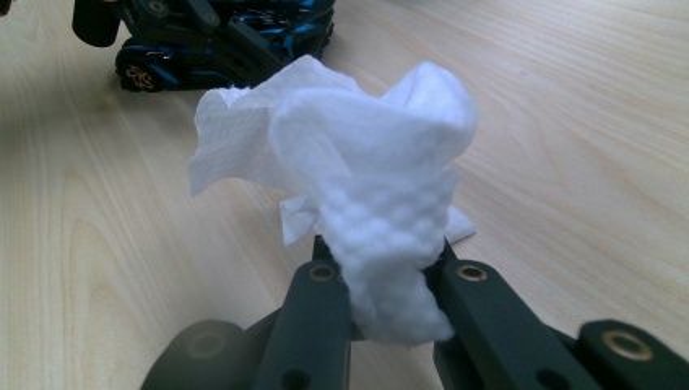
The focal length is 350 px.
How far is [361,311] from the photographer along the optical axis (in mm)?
72

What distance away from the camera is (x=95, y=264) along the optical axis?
0.150 metres

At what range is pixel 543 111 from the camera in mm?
154

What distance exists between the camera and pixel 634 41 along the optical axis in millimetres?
169

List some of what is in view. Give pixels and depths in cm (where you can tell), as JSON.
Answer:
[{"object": "toy car", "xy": [220, 41]}, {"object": "crumpled white wipe", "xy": [366, 171], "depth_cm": 7.4}]

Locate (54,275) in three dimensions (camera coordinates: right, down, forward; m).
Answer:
(-0.124, 0.035, 0.150)

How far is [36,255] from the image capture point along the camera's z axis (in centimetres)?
15.9

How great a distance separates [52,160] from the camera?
7.85 inches

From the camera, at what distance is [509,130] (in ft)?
0.494

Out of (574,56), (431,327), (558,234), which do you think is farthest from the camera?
(574,56)

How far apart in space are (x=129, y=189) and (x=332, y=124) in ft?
0.472

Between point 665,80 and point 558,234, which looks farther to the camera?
point 665,80

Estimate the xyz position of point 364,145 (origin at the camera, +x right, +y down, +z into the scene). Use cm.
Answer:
(0.4, -1.0, 7.3)

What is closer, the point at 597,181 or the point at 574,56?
the point at 597,181

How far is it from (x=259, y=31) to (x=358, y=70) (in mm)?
56

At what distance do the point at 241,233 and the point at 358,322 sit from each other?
0.284ft

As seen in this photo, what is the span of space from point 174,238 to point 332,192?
4.04 inches

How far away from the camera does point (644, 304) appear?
0.339 feet
